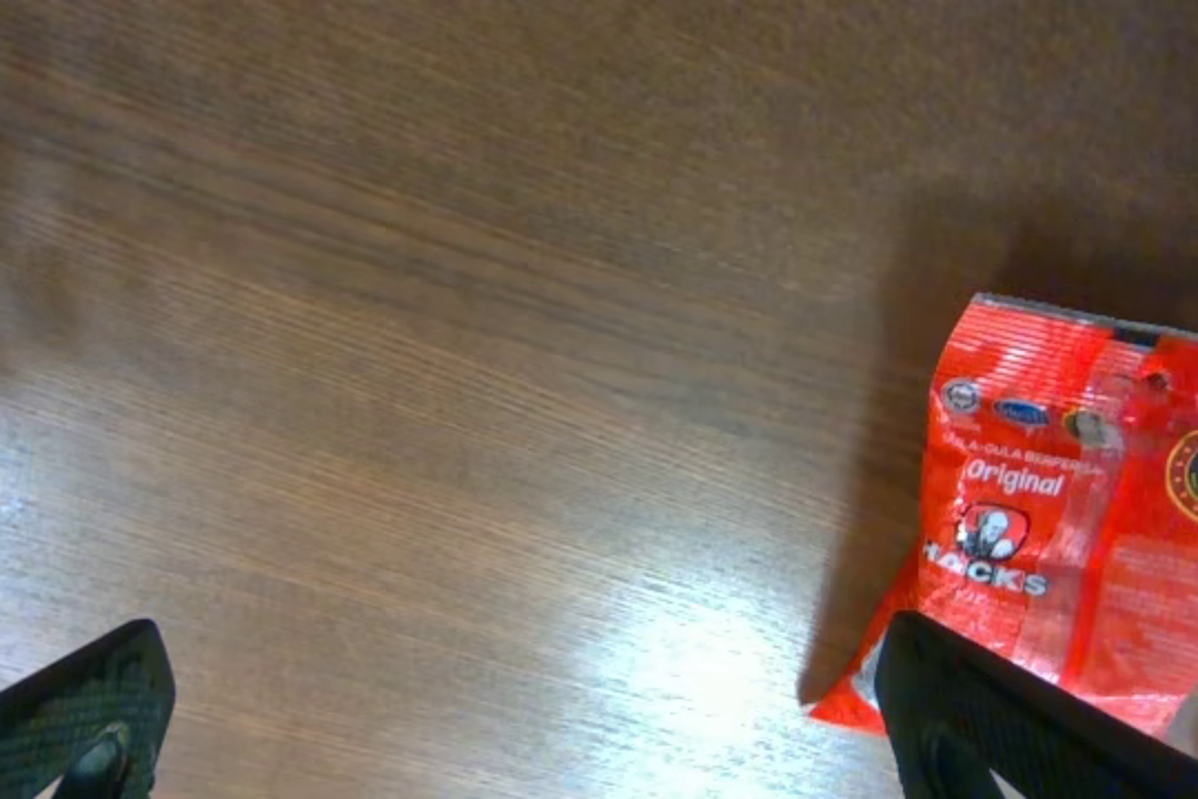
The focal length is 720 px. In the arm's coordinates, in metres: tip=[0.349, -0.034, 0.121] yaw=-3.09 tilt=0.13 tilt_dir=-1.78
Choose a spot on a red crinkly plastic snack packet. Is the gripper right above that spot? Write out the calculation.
Red crinkly plastic snack packet: pixel (1072, 562)
Spot straight below the gripper: (512, 372)
Error right in the picture: about 0.153 m
Error up in the picture: about -0.041 m
Picture right, in the arm's axes = (cos(yaw), sin(yaw)) = (cos(-3.09), sin(-3.09)) = (-0.999, -0.052)
Picture up, in the arm's axes = (-sin(yaw), cos(yaw)) = (0.052, -0.999)
Move = error right * picture right + error up * picture up = 0.153 * (-0.999, -0.052) + (-0.041) * (0.052, -0.999) = (-0.155, 0.033) m
Target = tip + move = (0.349, -0.034) + (-0.155, 0.033) = (0.194, -0.001) m
Distance to move = sqrt((-0.155)^2 + 0.033^2) = 0.158 m
Lined up (within 0.02 m)? 0.158 >= 0.02, so no
